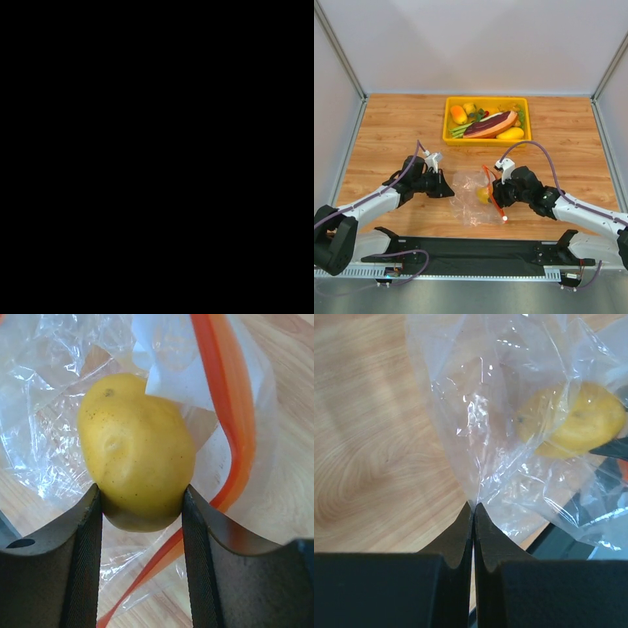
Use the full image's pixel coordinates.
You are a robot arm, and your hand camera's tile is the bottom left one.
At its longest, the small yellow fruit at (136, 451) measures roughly 7.9cm.
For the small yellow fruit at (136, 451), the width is 5.1cm.
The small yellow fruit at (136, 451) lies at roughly 12.0cm from the camera.
